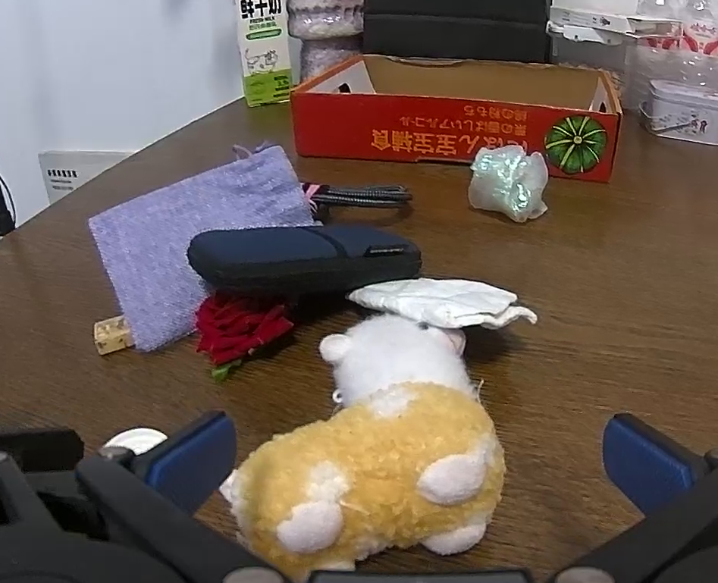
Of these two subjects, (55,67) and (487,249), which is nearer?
(487,249)

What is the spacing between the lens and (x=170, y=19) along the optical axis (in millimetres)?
957

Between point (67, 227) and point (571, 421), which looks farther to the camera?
point (67, 227)

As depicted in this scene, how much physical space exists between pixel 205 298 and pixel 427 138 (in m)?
0.290

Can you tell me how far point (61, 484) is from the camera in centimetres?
8.5

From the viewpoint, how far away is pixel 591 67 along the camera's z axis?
0.646 metres

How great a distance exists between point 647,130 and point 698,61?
0.140m

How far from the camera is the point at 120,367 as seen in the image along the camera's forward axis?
31.7 centimetres

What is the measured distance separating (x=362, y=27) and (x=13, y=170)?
1.204m

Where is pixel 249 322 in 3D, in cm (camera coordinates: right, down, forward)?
(-5.9, 1.7, 29.6)

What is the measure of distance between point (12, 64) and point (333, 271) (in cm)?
138.6

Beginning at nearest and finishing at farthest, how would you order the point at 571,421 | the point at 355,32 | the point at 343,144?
the point at 571,421 < the point at 343,144 < the point at 355,32

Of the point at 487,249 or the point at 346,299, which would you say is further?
the point at 487,249

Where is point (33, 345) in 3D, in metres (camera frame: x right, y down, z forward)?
(-0.224, 0.037, 0.339)

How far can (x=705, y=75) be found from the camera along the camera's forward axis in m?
0.620

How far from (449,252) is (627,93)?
48.2 centimetres

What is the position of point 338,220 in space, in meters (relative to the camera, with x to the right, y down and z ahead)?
(-0.017, -0.057, 0.450)

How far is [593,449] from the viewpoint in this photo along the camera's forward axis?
9.45 inches

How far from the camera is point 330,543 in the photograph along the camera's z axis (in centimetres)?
17.5

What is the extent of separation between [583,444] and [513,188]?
22.7 centimetres

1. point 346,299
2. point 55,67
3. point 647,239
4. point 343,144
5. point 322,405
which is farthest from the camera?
point 55,67

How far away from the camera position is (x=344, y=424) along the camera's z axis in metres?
0.201

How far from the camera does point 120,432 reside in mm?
272
